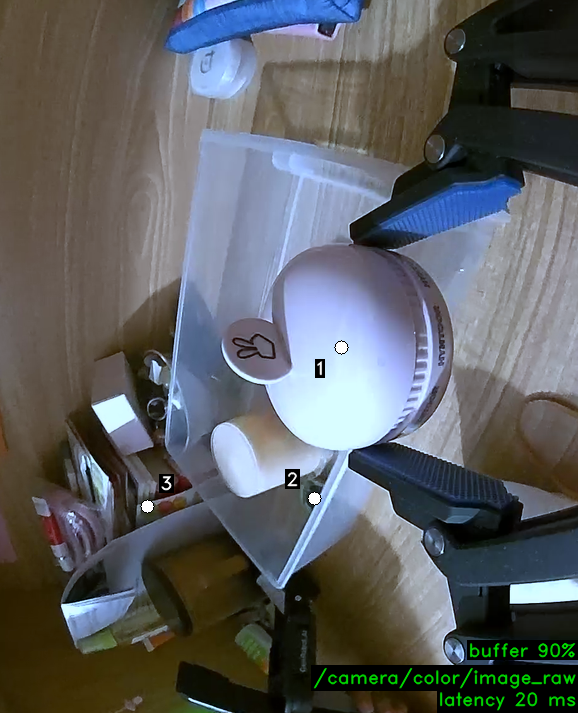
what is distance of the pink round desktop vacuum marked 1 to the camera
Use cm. ~9.4 centimeters
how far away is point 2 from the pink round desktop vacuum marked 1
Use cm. ~21.6 centimeters
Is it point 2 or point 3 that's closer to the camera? point 2
